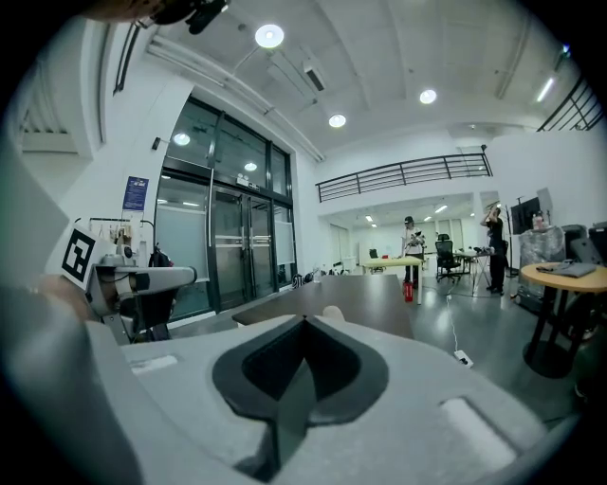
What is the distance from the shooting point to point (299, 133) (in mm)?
3729

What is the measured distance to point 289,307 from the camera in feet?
2.481

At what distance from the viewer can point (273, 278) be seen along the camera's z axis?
3.574 metres

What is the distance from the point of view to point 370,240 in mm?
8186

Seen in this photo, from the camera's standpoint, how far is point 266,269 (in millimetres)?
3431

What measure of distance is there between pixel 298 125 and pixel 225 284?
5191 mm

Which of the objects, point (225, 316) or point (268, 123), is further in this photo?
point (268, 123)

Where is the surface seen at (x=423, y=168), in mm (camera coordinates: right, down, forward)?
(3736, -2372, 3464)

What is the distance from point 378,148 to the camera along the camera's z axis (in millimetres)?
4188

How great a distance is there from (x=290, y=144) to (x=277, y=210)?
2238 millimetres

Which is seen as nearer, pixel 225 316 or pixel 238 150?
pixel 225 316

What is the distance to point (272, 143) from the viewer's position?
3.781 metres

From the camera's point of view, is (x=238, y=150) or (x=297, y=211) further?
(x=297, y=211)

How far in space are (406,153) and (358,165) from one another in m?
1.683

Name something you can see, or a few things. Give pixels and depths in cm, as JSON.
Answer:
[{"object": "table", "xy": [365, 296], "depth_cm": 82.6}]

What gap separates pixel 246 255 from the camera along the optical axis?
9.609ft

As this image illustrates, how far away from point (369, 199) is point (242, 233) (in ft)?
12.808

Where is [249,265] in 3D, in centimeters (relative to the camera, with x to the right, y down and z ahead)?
(-121.2, 49.9, 300.1)
